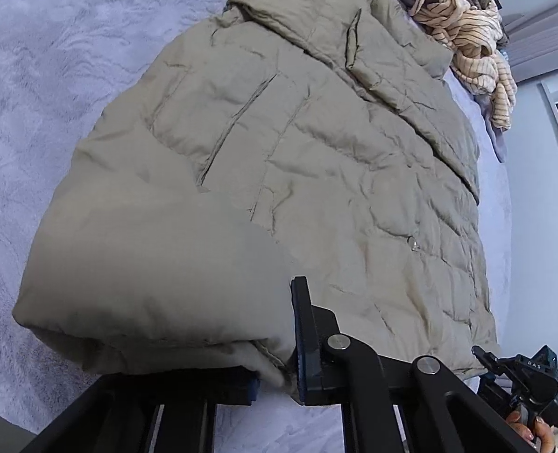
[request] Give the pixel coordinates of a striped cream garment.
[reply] 477,37
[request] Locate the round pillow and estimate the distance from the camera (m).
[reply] I don't see any round pillow in this image.
